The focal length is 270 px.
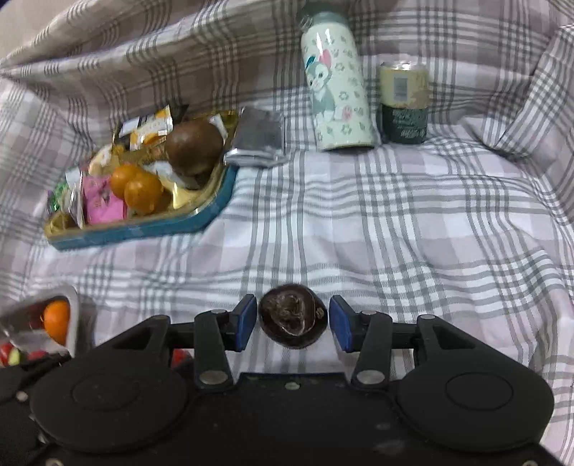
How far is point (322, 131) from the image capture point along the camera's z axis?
25.9 centimetres

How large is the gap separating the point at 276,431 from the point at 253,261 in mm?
167

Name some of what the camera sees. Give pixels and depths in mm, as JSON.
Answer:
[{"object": "plaid cloth", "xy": [395, 222], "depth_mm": 208}, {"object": "dark round fruit", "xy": [292, 321], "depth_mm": 132}]

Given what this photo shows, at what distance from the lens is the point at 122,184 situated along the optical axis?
0.708 ft

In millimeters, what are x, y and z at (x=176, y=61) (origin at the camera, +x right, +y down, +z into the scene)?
(-171, -253, 300)

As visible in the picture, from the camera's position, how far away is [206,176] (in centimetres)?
26.1

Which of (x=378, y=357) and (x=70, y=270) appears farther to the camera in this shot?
(x=70, y=270)

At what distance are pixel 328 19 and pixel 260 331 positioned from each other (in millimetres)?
318

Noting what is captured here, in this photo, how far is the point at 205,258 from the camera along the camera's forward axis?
0.215 metres

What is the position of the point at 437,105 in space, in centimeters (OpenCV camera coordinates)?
(17.7, -16.0, 26.8)

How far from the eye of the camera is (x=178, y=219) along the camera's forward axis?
0.724ft

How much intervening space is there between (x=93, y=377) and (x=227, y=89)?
0.389 meters

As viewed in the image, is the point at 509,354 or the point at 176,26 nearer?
the point at 509,354

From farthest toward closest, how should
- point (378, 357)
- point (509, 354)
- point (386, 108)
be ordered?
point (386, 108)
point (509, 354)
point (378, 357)

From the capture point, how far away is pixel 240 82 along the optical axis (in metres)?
0.334

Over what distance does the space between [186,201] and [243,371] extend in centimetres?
14.9

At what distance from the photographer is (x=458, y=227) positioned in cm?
19.3

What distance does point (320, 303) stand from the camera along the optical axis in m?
0.140
